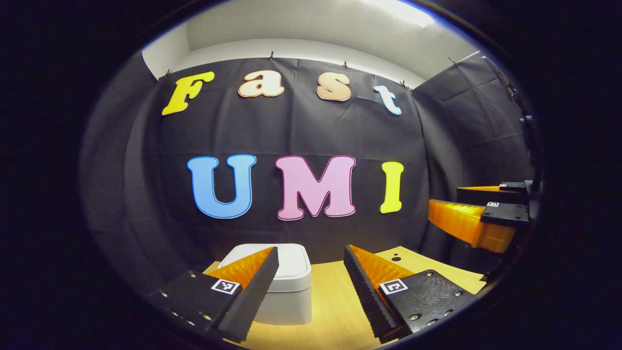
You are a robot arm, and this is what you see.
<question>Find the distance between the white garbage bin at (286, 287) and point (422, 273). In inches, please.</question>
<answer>approx. 10.5 inches</answer>
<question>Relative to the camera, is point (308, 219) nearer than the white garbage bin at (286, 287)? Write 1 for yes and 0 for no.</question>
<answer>0</answer>
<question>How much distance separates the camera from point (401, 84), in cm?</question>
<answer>approx. 82.3 centimetres</answer>
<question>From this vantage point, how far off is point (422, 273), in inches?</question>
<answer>approx. 2.4 inches</answer>
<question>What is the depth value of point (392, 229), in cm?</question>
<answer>approx. 75.5 centimetres</answer>
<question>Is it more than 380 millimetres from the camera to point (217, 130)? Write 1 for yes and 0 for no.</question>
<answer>1</answer>
